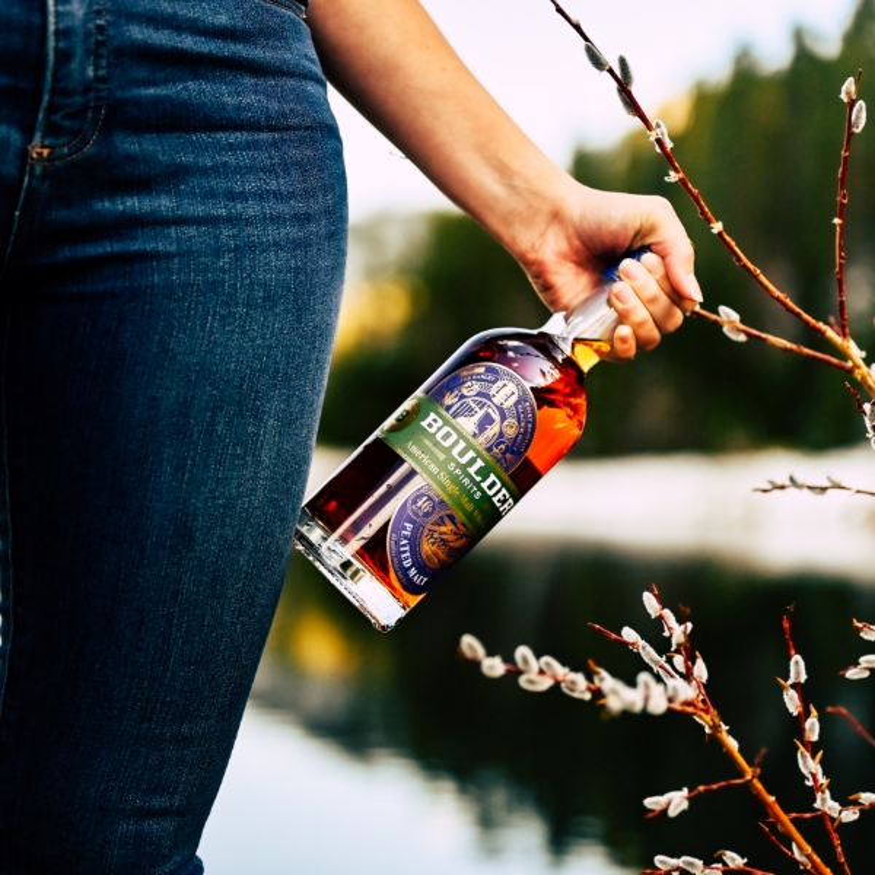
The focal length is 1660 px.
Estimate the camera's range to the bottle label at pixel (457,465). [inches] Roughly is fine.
About 37 inches.
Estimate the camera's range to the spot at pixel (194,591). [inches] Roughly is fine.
About 30 inches.
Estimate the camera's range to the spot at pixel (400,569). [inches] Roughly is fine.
About 38 inches.
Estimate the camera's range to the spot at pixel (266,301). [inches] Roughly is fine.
About 30 inches.
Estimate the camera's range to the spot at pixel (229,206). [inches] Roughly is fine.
About 30 inches.
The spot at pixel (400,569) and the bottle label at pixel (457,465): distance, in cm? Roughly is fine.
About 7 centimeters.
